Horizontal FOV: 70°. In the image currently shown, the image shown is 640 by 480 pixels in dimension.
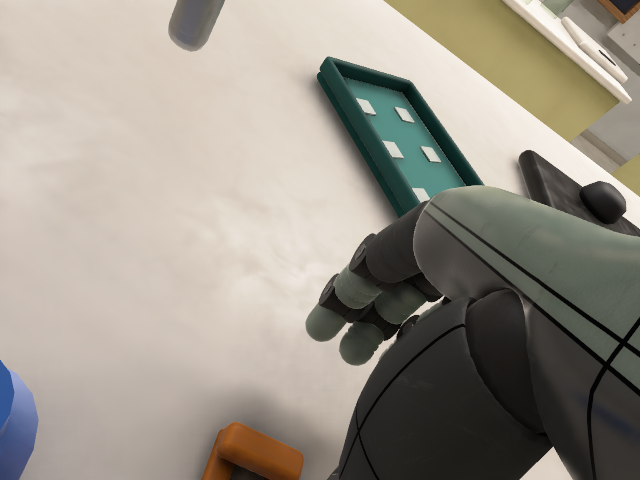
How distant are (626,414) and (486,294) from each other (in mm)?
43

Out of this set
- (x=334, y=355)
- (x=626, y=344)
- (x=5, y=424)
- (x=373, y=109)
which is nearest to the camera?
(x=626, y=344)

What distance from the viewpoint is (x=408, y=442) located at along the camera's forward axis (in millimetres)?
90

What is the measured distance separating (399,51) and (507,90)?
177.1 centimetres

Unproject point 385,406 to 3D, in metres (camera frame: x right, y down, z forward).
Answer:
(0.014, 0.035, 0.095)

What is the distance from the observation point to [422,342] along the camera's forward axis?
0.094 meters

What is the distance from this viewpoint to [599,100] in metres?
2.178

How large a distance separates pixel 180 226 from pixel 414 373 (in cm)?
20.7

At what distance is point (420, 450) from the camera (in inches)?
3.50

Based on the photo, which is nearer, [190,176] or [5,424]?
[5,424]

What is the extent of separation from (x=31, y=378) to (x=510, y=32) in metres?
2.292

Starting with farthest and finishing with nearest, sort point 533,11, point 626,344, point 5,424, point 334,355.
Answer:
point 533,11 > point 334,355 > point 5,424 > point 626,344

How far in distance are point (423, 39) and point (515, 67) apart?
1.589 m

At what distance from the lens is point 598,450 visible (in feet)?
0.213

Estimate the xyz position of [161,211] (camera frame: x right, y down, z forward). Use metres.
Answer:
(-0.094, -0.017, 0.268)

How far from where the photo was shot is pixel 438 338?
0.301ft

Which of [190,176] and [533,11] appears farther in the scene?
[533,11]

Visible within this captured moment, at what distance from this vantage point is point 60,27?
0.311 metres

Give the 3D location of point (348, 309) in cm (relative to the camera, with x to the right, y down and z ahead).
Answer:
(1.4, 3.3, 21.6)

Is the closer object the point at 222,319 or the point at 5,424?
the point at 5,424

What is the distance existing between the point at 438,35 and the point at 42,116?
2117mm

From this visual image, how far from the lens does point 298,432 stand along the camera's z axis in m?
0.234

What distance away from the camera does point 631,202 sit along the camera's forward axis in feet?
3.048
